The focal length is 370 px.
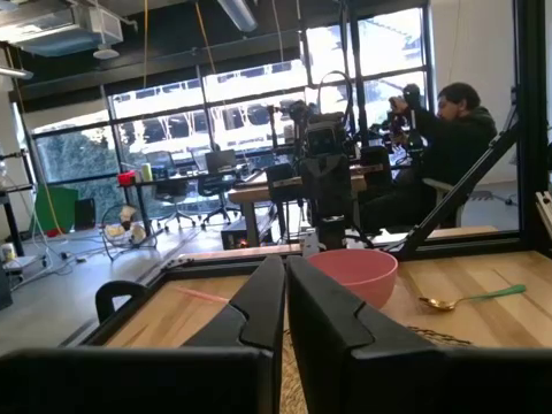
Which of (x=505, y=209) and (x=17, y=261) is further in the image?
(x=17, y=261)

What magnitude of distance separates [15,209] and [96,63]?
7.206 feet

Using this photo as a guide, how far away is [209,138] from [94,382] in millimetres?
4826

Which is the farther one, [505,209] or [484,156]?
[505,209]

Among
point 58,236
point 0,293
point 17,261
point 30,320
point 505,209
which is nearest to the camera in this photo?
point 30,320

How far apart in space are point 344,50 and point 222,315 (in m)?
4.596

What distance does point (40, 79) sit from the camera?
482.1 cm

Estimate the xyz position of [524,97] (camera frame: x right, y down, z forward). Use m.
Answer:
(0.433, -0.192, 0.675)

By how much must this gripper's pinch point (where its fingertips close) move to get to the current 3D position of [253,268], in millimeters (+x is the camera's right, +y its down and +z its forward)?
(-53, 113, 695)

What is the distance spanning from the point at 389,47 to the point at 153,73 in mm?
2876

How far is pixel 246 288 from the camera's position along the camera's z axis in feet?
0.270

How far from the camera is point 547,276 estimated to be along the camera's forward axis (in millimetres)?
615

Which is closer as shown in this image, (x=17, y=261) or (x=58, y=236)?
(x=17, y=261)

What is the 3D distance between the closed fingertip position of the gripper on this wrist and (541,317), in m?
0.533

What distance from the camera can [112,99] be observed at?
4.774m

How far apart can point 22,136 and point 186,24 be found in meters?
2.711

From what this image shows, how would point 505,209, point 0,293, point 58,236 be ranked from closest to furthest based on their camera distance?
point 0,293 → point 505,209 → point 58,236

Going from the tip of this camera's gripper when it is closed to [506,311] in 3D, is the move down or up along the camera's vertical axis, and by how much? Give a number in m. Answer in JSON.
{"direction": "down", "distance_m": 0.123}

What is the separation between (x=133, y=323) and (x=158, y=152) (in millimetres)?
4477

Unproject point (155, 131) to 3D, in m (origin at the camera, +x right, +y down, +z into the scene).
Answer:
(-1.575, -0.983, 4.775)

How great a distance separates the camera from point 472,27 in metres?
4.126

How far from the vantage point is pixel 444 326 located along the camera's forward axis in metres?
0.505

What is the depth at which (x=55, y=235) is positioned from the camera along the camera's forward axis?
5056 millimetres

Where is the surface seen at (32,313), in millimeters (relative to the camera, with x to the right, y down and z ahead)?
(-2049, 896, 2977)

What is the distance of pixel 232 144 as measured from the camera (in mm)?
4687

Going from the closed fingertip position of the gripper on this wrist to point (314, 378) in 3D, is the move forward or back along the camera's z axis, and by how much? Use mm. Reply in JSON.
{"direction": "back", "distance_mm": 32}

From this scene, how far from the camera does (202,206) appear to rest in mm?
4737
